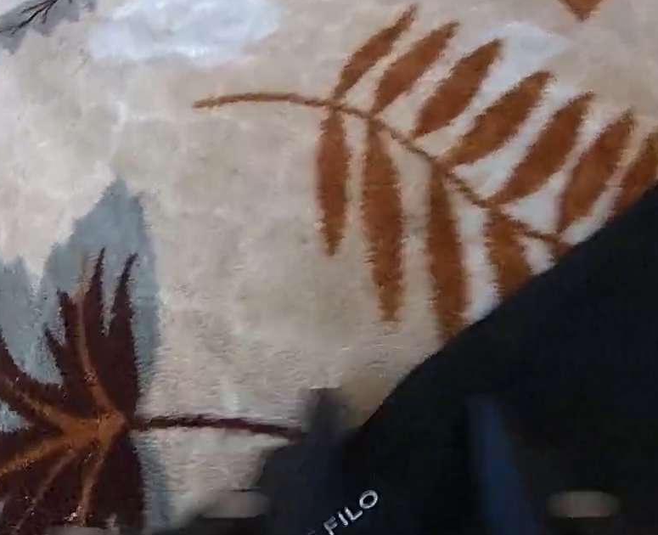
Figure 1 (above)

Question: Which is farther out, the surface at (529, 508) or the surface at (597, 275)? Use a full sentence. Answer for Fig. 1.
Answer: Of the surface at (529, 508) and the surface at (597, 275), the one sitting further away is the surface at (597, 275).

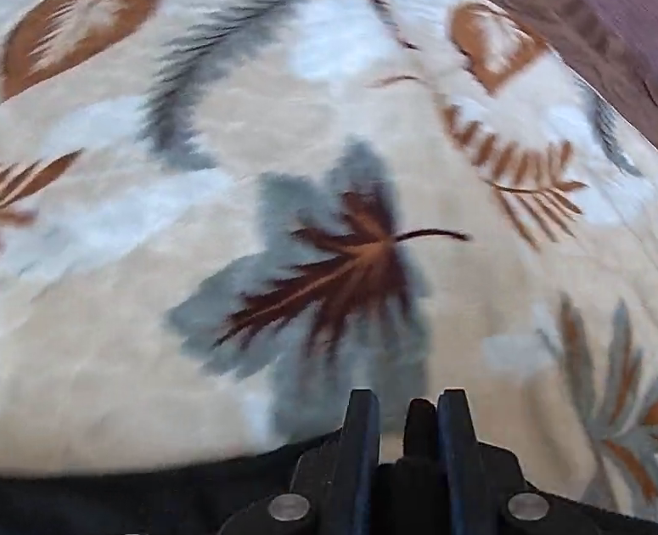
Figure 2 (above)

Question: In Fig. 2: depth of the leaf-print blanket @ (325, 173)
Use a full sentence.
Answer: Along the camera's viewing axis, the leaf-print blanket @ (325, 173) is 29.0 centimeters out.

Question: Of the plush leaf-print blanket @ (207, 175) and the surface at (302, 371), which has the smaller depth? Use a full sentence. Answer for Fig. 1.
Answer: From the camera's viewpoint, the closer of the plush leaf-print blanket @ (207, 175) and the surface at (302, 371) is the surface at (302, 371).

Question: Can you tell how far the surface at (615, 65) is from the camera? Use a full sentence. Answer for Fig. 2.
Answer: Measured from the camera, the surface at (615, 65) is 48.8 centimeters away.

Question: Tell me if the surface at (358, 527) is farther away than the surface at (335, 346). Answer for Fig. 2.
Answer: no

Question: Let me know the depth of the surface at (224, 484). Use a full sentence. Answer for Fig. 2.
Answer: The distance between the lens and the surface at (224, 484) is 17.2 centimeters.

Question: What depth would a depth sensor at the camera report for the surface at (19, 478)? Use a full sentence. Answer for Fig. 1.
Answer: The surface at (19, 478) has a depth from the camera of 11.9 centimeters.

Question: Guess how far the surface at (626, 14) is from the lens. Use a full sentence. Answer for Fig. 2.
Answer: Measured from the camera, the surface at (626, 14) is 46.9 centimeters away.

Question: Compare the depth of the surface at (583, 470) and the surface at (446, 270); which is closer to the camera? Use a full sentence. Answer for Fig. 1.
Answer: For the surface at (583, 470) versus the surface at (446, 270), closer to the camera is the surface at (583, 470).

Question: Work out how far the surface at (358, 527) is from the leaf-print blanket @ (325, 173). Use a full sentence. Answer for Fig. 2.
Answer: The direct distance between the surface at (358, 527) and the leaf-print blanket @ (325, 173) works out to 23.4 centimeters.

